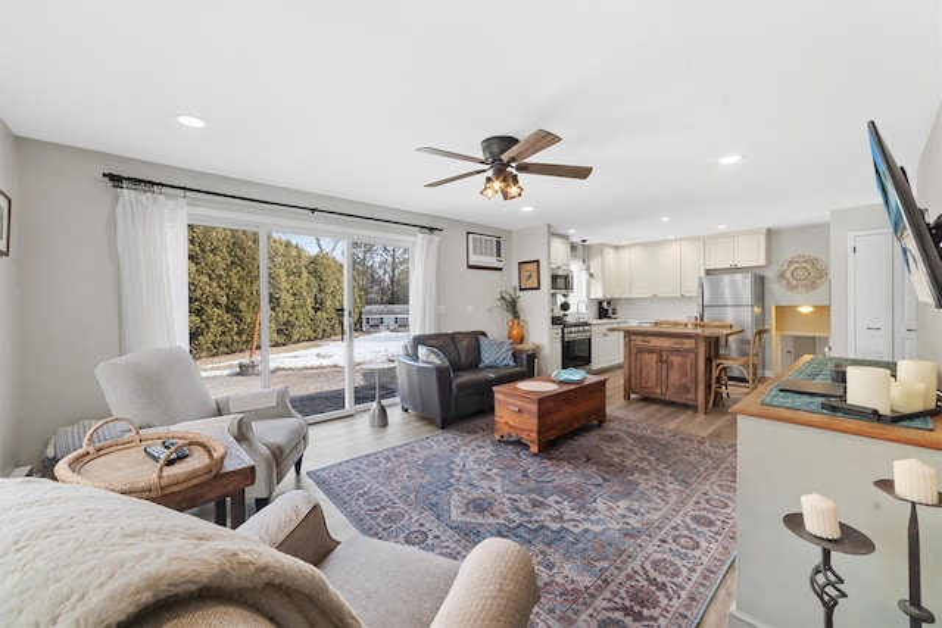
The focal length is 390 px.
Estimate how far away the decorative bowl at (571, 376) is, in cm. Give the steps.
Endpoints: (550, 375), (587, 375)
Physical size ≈ 34.0 cm
Size in pixels = 587 − 550 = 37 px
Distance from the camera = focal length × physical size ÷ size in pixels = 390 × 34.0 ÷ 37 = 358.4 cm
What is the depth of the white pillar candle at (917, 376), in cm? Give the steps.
Endpoints: (925, 360), (925, 408)
Physical size ≈ 17.6 cm
Size in pixels = 408 − 360 = 48 px
Distance from the camera = focal length × physical size ÷ size in pixels = 390 × 17.6 ÷ 48 = 143.0 cm
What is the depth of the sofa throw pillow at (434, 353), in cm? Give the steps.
Endpoints: (417, 354), (447, 360)
Physical size ≈ 32.4 cm
Size in pixels = √((447 − 417)² + (360 − 354)²) = 31 px
Distance from the camera = focal length × physical size ÷ size in pixels = 390 × 32.4 ÷ 31 = 407.6 cm
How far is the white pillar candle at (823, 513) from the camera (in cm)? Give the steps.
Endpoints: (820, 494), (820, 538)
Physical size ≈ 11.1 cm
Size in pixels = 538 − 494 = 44 px
Distance from the camera = focal length × physical size ÷ size in pixels = 390 × 11.1 ÷ 44 = 98.4 cm
